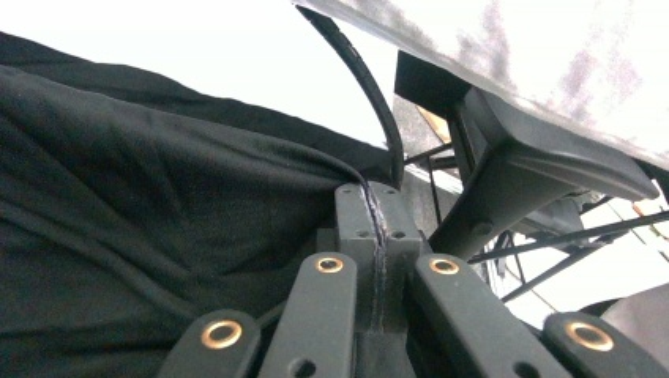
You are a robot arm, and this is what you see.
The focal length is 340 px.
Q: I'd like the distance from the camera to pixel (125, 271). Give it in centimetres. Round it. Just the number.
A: 13
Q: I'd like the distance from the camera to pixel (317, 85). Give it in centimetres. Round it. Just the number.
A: 26
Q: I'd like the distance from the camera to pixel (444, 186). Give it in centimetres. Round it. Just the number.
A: 137
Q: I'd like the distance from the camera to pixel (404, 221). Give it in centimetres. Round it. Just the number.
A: 9
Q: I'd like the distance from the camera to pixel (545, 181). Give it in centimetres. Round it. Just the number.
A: 33
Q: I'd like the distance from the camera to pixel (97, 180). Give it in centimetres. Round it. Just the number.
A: 15
